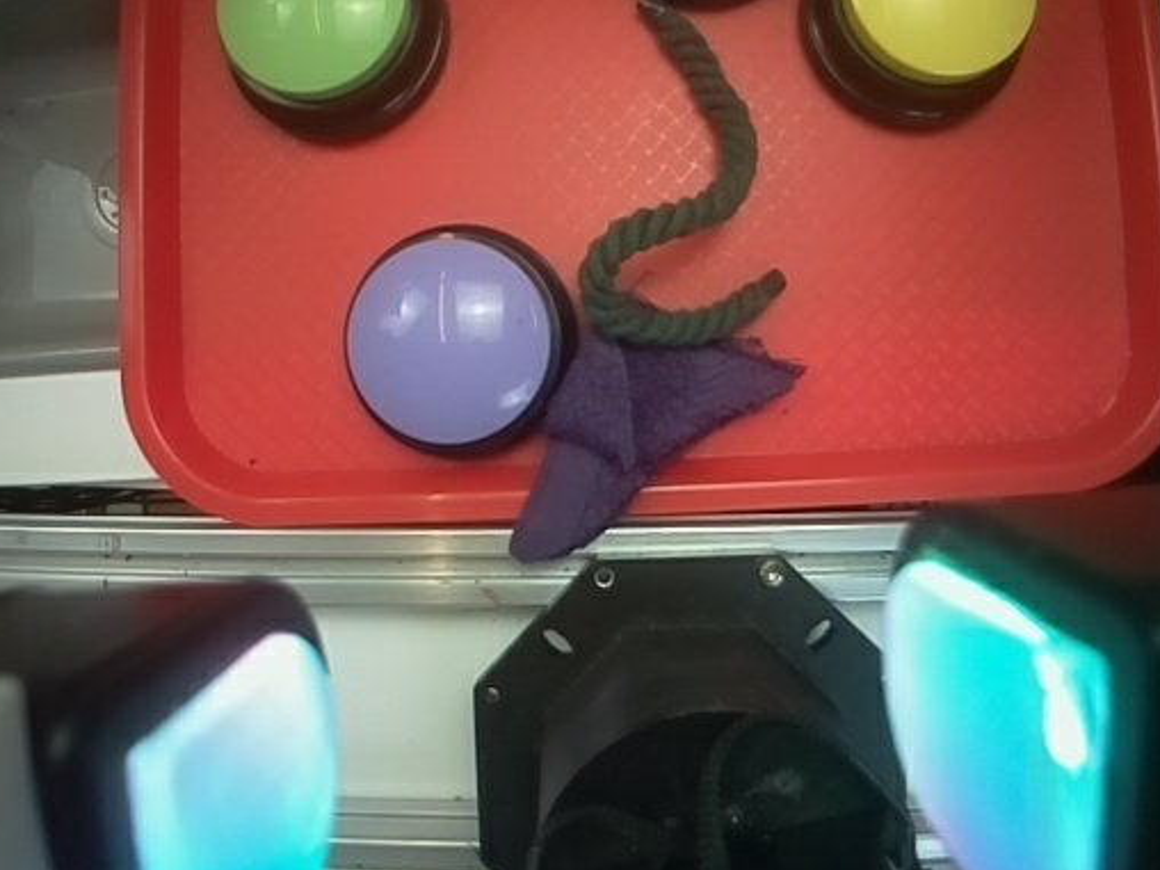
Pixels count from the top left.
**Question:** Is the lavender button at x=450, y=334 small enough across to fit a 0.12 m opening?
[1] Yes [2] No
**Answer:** 1

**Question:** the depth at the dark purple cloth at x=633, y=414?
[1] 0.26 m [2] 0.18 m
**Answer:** 1

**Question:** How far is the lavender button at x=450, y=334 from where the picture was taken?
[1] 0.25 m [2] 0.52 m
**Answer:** 1

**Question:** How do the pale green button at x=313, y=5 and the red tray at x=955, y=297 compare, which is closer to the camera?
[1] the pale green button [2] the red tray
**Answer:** 1

